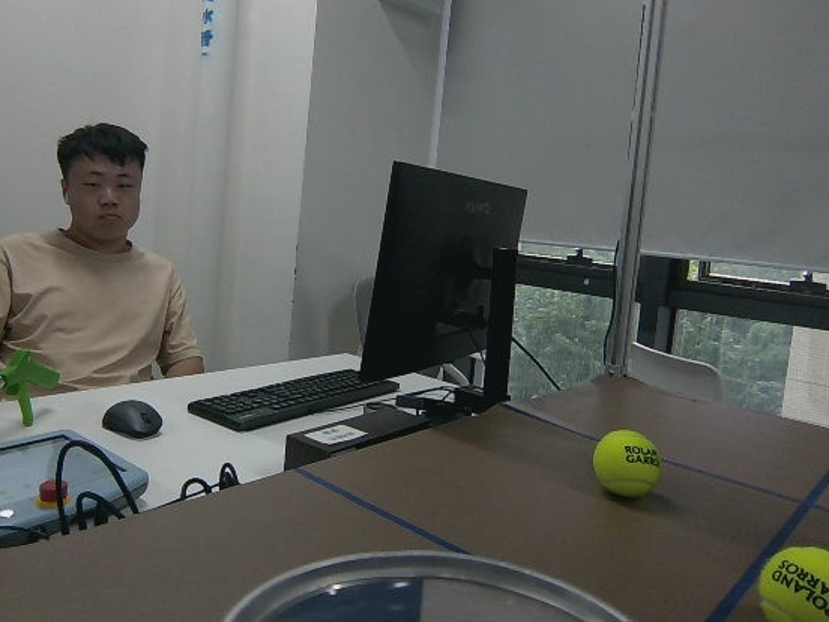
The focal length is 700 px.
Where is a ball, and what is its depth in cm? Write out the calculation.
Pixel: (628, 463)
Edges: (593, 463), (661, 463)
Size in the image = 661 - 593 = 68 px
Real size ≈ 6.7 cm
Depth = focal length × real size / size in the image = 700 × 6.7 / 68 = 69.0 cm
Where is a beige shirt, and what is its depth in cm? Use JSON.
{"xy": [98, 314], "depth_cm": 160.9}
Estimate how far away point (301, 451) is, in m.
0.917
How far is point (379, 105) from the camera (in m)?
2.598
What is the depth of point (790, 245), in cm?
210.0
